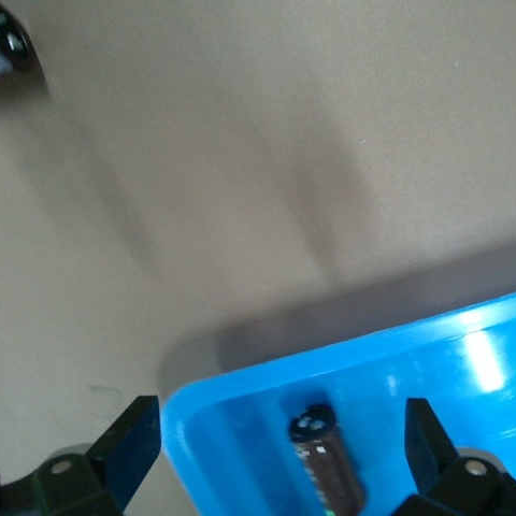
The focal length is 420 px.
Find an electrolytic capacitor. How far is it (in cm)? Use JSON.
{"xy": [313, 430], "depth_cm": 22.7}
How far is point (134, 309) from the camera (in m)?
0.234
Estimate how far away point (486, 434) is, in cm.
24.7
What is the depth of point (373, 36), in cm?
18.2
